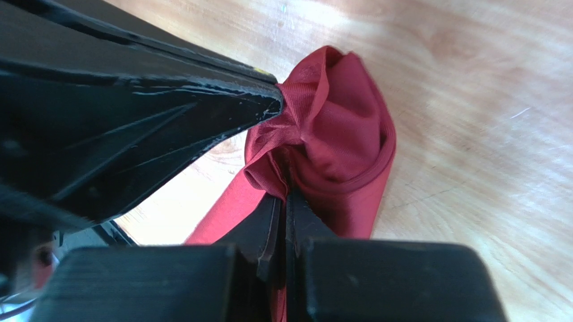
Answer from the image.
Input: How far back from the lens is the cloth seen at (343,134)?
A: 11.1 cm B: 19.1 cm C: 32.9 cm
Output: A
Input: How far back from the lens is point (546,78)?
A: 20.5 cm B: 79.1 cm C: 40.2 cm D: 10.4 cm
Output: D
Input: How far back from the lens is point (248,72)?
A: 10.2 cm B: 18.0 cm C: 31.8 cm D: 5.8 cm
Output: A
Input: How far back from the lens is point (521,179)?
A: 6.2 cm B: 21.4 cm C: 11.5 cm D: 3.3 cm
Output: C
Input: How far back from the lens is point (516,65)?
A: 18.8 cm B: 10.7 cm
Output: B
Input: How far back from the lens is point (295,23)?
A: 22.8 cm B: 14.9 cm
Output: B
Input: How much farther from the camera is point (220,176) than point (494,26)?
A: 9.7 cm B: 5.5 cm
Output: A
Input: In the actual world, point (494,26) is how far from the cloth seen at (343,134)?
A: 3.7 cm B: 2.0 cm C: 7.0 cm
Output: C
